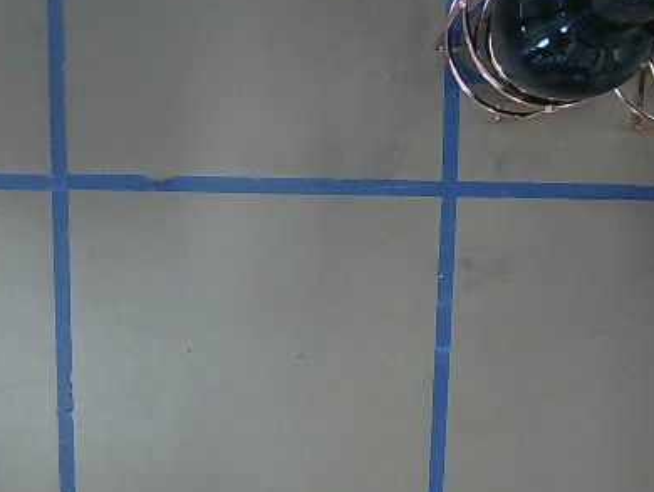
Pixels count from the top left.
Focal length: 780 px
**Question:** What's the depth to pixel 594,390 (millimeters)?
**Answer:** roughly 497 mm

**Question:** How far into the scene is pixel 475,371, counting from the camera (millimeters)?
**Answer:** roughly 499 mm

**Question:** Pixel 171,432 is how far from pixel 638,153 (millimeters)?
**Answer:** roughly 349 mm

**Question:** Depth to pixel 638,153, please. Use millimeters.
**Answer:** roughly 484 mm

**Question:** Estimate depth: pixel 631,214. Use millimeters.
**Answer:** roughly 487 mm

**Question:** From this vantage point, how far off is pixel 153,64 (millimeters)?
**Answer:** roughly 488 mm

**Question:** how far away is pixel 337,73 from pixel 153,64
Use millimeters.
**Answer:** roughly 113 mm

